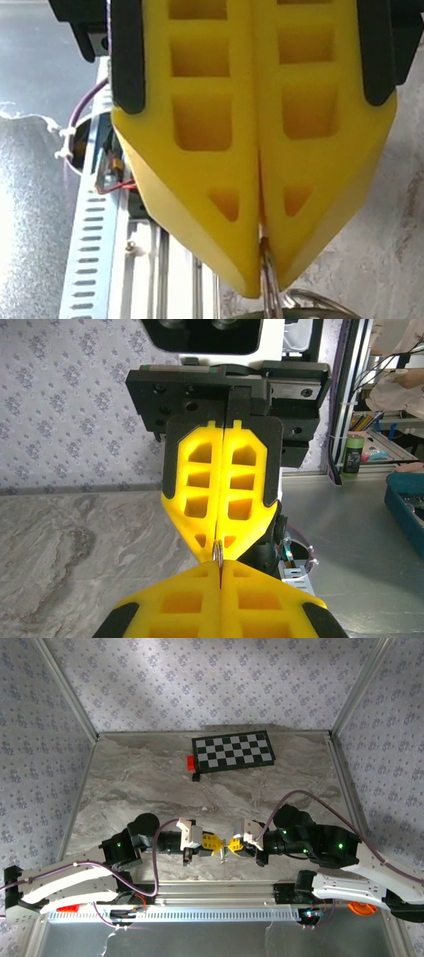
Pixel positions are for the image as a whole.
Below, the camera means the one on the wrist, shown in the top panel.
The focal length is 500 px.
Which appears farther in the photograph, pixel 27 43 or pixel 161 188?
pixel 27 43

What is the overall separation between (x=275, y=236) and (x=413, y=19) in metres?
0.089

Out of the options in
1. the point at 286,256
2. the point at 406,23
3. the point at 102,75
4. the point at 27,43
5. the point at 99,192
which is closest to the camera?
the point at 286,256

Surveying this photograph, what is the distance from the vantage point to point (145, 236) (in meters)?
0.462

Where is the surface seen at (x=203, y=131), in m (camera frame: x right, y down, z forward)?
(-0.001, -0.005, 0.093)

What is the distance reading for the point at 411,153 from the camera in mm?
510

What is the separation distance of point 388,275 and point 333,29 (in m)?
0.377

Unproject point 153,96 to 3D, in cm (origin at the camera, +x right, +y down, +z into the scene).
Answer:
(-1.0, -1.1, 8.9)

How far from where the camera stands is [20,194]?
1.643 ft

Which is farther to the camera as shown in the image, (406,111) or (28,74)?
(28,74)

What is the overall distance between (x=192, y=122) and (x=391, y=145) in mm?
470

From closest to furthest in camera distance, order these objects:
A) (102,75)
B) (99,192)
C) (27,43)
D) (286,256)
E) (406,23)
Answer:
(286,256), (406,23), (99,192), (102,75), (27,43)

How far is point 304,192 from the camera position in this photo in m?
0.084

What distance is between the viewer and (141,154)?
0.286 ft

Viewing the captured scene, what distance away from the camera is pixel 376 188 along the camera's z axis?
0.482 m

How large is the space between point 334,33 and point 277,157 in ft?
0.083

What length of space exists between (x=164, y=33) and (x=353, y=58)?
1.33 inches

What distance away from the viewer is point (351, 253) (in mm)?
436

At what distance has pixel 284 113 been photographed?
0.295 feet

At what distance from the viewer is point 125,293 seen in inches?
16.81

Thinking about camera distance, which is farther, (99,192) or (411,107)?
(411,107)

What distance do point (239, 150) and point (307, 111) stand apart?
0.016 metres

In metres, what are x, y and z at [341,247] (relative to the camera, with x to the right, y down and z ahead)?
(0.119, 0.080, 0.441)
